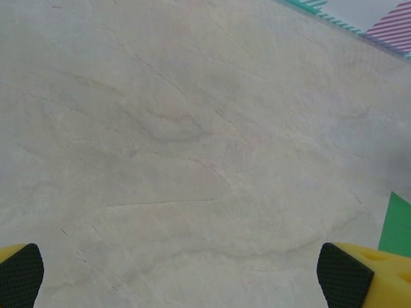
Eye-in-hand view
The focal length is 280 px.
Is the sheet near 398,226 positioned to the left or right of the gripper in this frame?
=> right
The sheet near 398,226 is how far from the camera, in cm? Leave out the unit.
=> 32
